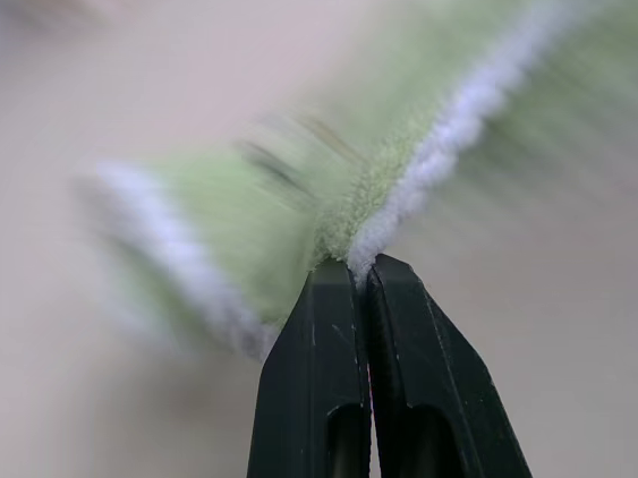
[INFO] pixel <405, 403> z-depth: 6.1 cm
[INFO] pixel <338, 276> camera distance: 7.9 cm
[INFO] camera range to pixel <362, 476>: 6.3 cm
[INFO] pixel <351, 372> depth (from camera): 6.3 cm
